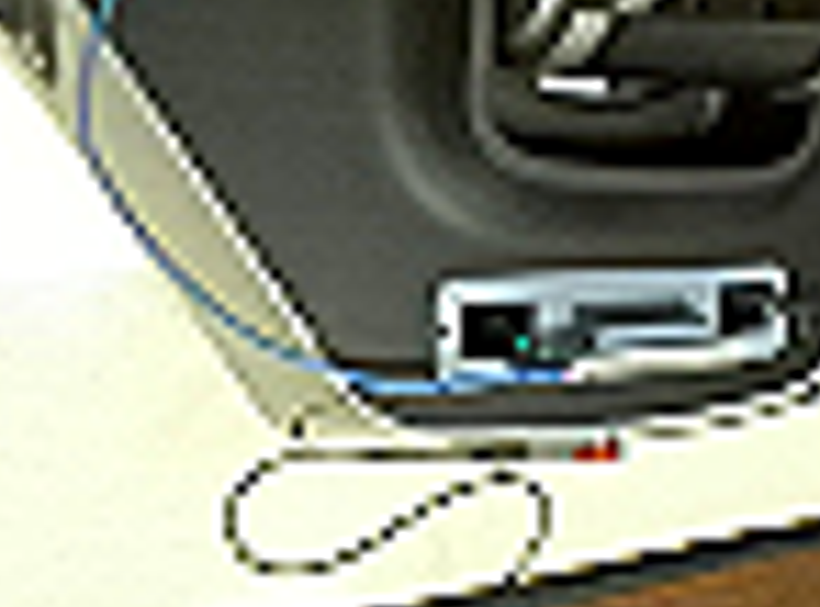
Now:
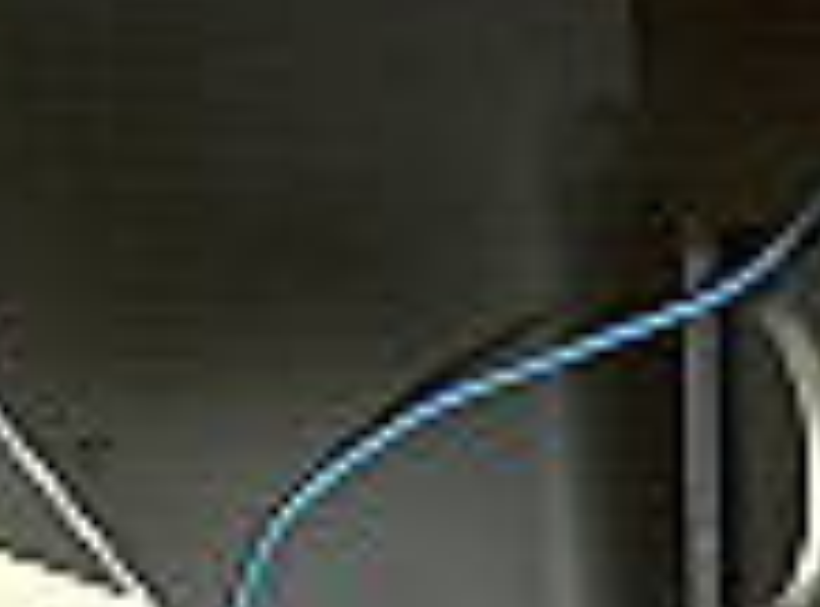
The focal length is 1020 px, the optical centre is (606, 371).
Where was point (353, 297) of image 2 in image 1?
out of view
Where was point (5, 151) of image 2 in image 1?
out of view
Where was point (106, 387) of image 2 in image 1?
out of view
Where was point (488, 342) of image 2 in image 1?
out of view
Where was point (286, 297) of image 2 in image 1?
out of view
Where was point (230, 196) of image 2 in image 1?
out of view
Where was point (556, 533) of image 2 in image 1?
out of view
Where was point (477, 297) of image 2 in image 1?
out of view
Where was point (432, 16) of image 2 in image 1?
out of view
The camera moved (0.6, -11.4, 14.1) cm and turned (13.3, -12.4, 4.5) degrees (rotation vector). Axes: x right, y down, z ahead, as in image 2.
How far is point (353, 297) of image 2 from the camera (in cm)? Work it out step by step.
In image 1: out of view, so can't triangulate
Depth ~ 31.8 cm
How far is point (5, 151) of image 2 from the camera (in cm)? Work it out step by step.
In image 1: out of view, so can't triangulate
Depth ~ 29.5 cm
